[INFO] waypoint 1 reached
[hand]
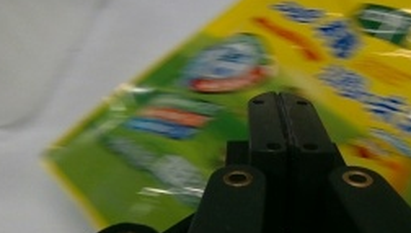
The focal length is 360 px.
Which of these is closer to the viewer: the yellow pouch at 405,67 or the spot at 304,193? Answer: The spot at 304,193.
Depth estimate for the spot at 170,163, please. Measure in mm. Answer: Around 153 millimeters.
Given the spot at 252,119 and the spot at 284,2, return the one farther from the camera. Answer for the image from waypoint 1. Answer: The spot at 284,2.
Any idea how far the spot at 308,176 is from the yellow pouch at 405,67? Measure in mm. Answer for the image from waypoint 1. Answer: Around 126 millimeters.
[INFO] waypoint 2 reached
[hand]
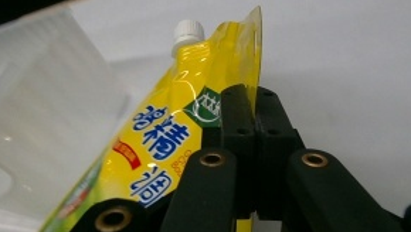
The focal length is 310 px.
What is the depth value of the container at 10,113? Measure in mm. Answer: Around 219 millimeters.
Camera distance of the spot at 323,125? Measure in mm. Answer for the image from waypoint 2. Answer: Around 182 millimeters.
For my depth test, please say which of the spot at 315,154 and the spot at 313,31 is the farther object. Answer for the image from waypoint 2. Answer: The spot at 313,31.
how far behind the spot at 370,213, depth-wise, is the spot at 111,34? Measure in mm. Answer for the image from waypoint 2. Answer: Around 326 millimeters.
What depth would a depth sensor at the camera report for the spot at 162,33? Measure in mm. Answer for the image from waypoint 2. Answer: Around 330 millimeters.
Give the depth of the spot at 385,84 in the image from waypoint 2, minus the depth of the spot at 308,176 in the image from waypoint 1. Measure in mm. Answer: 103 millimeters.
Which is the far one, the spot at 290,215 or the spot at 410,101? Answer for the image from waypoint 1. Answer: The spot at 410,101.
